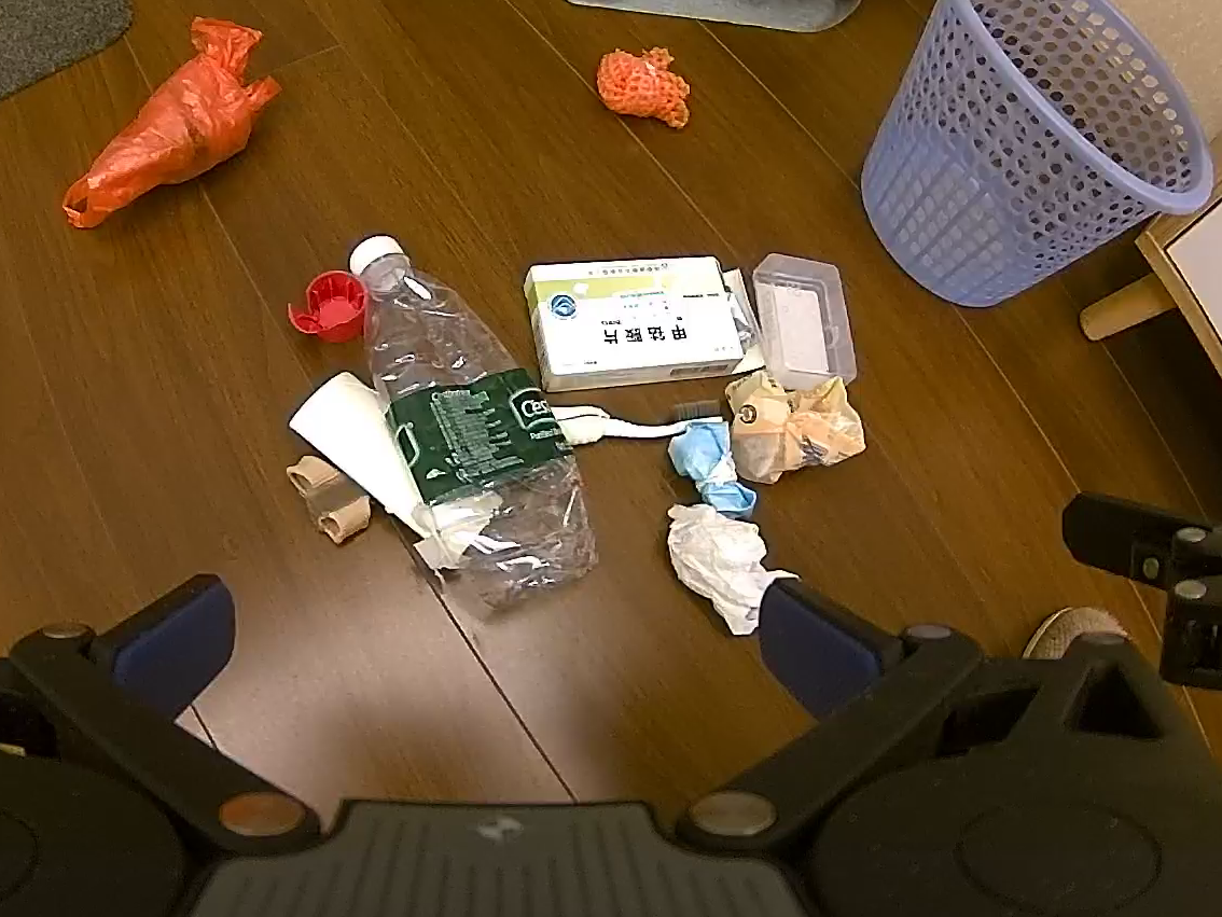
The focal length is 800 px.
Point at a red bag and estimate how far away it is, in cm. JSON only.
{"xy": [176, 121], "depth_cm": 43.9}
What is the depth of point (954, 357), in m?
0.52
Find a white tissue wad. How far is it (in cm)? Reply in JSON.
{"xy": [720, 557], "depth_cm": 41.1}
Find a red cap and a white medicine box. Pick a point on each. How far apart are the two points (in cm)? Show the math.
Red cap: at (329, 304), depth ≈ 45.3 cm
White medicine box: at (634, 325), depth ≈ 46.7 cm
Gap across the image ≈ 17.8 cm
Depth gap = 46.7 - 45.3 = 1.4 cm
Distance = √(gap across the image² + depth gap²) = √(17.8² + 1.4²) = 17.9 cm
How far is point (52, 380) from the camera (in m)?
0.42
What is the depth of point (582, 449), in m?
0.46
